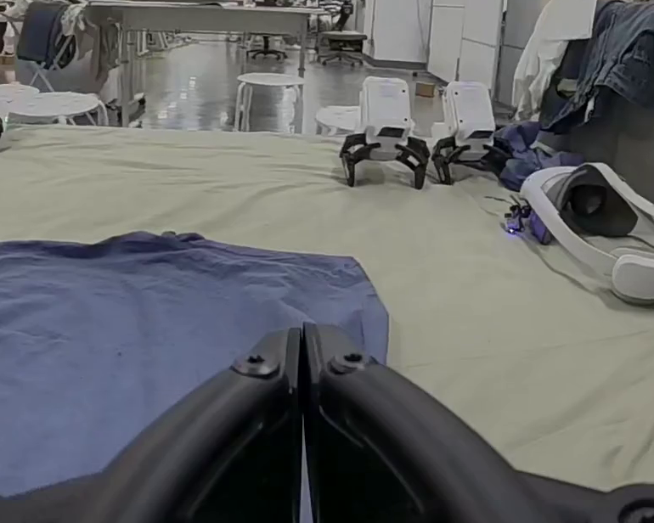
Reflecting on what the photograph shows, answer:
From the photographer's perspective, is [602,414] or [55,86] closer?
[602,414]

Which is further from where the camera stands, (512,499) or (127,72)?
(127,72)

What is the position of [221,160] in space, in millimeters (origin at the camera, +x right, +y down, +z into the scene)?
(-201, -187, 883)

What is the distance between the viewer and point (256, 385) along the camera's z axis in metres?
0.087

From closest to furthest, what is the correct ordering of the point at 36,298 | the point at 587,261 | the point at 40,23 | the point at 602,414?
the point at 602,414
the point at 36,298
the point at 587,261
the point at 40,23

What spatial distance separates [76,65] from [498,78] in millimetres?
3166

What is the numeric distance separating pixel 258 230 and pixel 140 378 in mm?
308

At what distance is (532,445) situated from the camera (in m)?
0.349

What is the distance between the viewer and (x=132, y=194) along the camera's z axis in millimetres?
704

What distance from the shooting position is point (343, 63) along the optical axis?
6.020 m

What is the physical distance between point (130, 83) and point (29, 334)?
2610 mm

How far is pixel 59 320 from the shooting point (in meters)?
0.423

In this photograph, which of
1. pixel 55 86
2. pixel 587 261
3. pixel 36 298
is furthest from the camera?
pixel 55 86

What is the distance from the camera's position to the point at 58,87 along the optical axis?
7.521 ft

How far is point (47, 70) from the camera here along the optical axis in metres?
2.073

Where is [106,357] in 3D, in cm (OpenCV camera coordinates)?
(-18.7, 9.2, 39.3)

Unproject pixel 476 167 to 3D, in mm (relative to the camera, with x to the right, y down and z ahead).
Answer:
(298, -176, 919)

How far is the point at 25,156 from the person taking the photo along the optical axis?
80.7 centimetres

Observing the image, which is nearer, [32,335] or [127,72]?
[32,335]

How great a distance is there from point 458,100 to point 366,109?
0.188 m

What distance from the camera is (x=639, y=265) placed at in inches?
18.86

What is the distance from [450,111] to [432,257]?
39.6 cm

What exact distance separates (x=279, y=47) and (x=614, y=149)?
235.34 inches
